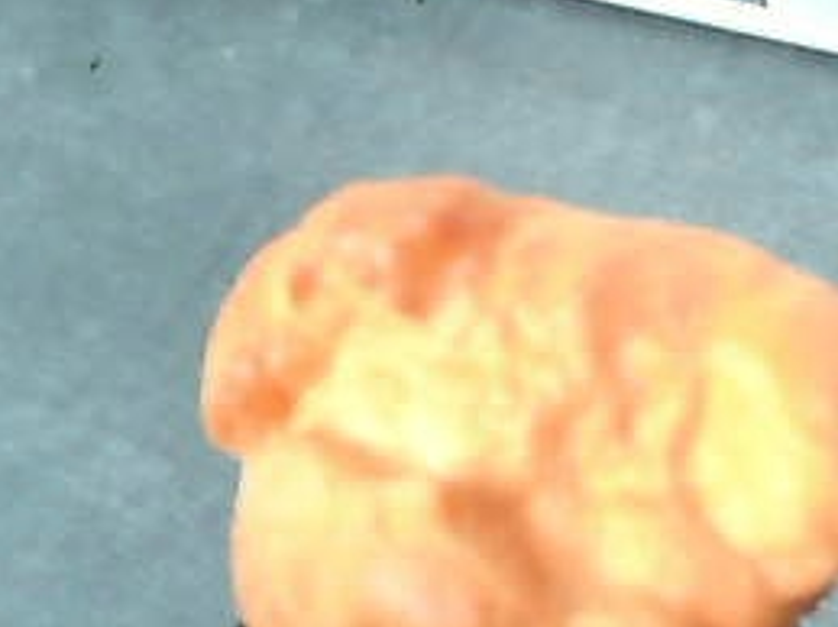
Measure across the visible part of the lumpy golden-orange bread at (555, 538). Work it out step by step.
Real size: about 3.8 cm
Endpoints: (230, 451), (808, 607)
Apparent size = sqrt((808 - 230)^2 + (607 - 451)^2) = 599 px
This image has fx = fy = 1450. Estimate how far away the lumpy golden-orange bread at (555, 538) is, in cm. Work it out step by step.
Distance from the camera = focal length * real size / apparent size = 1450 * 3.8 / 599 = 9.2 cm
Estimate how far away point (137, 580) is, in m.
0.339
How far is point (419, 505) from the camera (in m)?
0.086
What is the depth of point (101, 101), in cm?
41.5
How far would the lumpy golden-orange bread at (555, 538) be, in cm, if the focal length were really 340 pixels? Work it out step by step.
Distance from the camera = focal length * real size / apparent size = 340 * 3.8 / 599 = 2.2 cm
